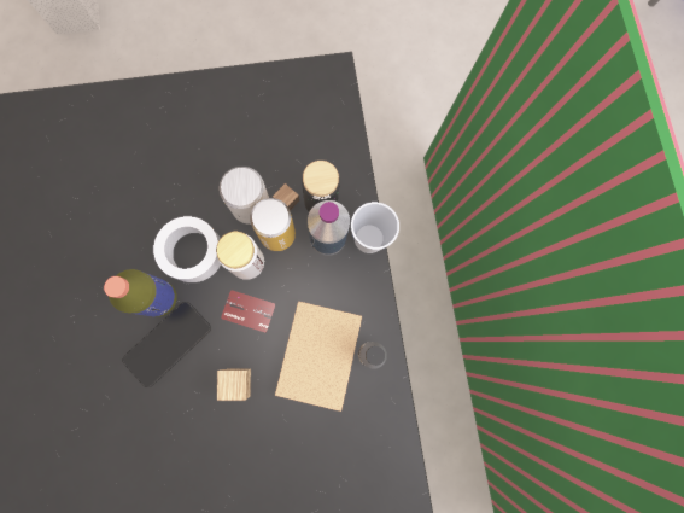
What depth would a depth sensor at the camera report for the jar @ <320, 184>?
73.6 centimetres
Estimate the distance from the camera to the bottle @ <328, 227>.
70.9 centimetres
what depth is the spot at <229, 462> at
77.9 centimetres
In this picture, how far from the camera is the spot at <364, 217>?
82.1 centimetres
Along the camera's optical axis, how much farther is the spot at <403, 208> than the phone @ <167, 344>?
78.0 centimetres
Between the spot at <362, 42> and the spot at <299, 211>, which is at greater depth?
The spot at <362, 42>
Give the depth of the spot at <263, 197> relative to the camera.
77.3 centimetres
